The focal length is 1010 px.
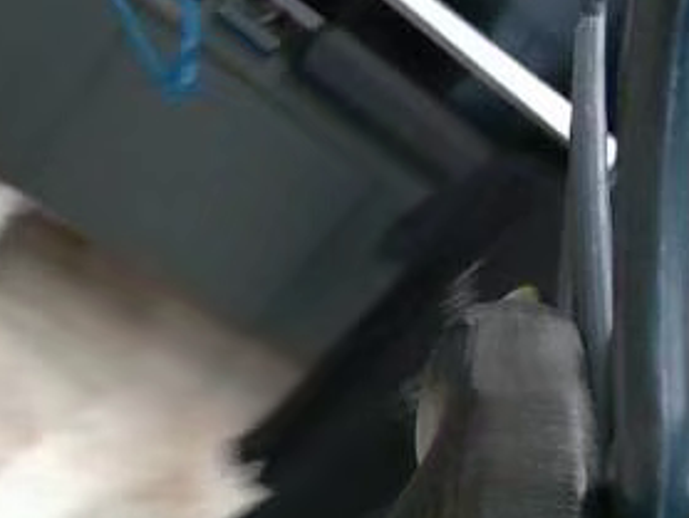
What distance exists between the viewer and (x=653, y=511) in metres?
0.066

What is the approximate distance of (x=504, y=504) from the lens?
0.213 ft

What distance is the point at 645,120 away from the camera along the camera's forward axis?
6.5 centimetres

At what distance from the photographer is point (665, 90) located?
64 mm

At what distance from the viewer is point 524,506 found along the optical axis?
6.5 cm

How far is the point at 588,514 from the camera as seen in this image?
66 millimetres

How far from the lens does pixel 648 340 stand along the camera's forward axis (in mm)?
67

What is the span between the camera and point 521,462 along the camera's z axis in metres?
0.067
